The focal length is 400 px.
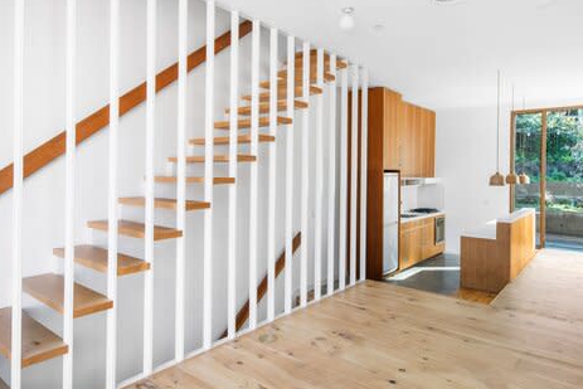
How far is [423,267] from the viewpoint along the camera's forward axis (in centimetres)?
629

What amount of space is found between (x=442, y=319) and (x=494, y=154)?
4802 mm

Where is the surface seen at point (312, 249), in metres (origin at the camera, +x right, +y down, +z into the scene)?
(0.30, 0.74, 5.36)

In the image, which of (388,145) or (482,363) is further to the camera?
(388,145)

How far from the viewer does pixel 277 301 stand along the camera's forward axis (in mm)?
4784

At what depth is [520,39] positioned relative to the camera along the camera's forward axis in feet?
11.7

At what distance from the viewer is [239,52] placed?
158 inches

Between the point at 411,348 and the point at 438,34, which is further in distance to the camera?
the point at 438,34

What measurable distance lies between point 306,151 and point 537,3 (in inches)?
82.7

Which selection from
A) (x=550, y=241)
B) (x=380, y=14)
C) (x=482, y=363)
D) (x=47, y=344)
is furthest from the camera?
(x=550, y=241)

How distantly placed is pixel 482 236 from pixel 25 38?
17.0 ft

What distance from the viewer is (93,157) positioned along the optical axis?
303cm

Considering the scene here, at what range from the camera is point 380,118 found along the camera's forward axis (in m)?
5.47

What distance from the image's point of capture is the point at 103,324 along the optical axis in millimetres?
3163

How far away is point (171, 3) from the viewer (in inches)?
136

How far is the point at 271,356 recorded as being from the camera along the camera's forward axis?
274cm

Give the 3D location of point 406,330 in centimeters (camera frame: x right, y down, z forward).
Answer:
(91, 108, 313)

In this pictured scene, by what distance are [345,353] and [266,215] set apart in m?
2.04

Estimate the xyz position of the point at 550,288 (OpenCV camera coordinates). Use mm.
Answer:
(2985, 1084, 4456)

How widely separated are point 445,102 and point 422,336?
4952 mm

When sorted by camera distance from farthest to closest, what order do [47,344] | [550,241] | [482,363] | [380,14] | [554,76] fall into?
1. [550,241]
2. [554,76]
3. [380,14]
4. [482,363]
5. [47,344]

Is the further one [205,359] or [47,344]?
[205,359]

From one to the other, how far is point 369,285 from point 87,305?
9.62ft
